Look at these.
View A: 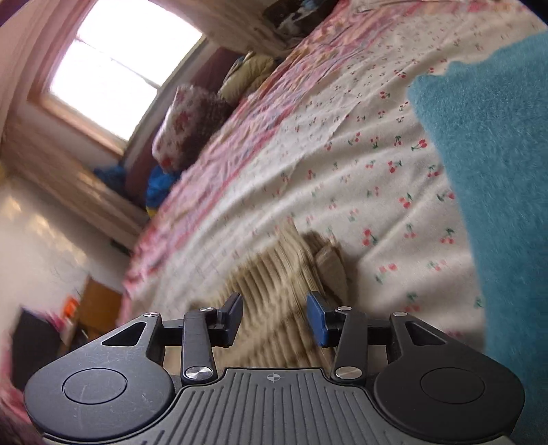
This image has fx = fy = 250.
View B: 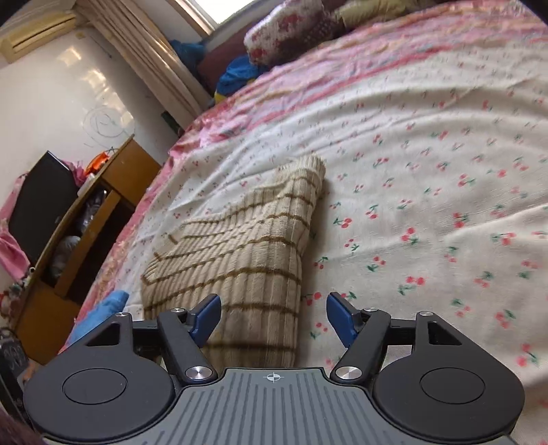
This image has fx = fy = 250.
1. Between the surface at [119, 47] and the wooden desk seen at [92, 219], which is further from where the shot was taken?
The surface at [119, 47].
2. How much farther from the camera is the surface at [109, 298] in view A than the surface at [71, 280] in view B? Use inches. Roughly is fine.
18 inches.
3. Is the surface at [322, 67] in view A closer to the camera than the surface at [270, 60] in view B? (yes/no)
Yes.
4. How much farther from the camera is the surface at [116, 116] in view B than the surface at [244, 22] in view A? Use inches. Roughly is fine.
13 inches.
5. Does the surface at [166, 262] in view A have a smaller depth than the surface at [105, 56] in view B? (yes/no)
Yes.
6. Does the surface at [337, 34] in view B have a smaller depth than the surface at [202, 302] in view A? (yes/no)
No.
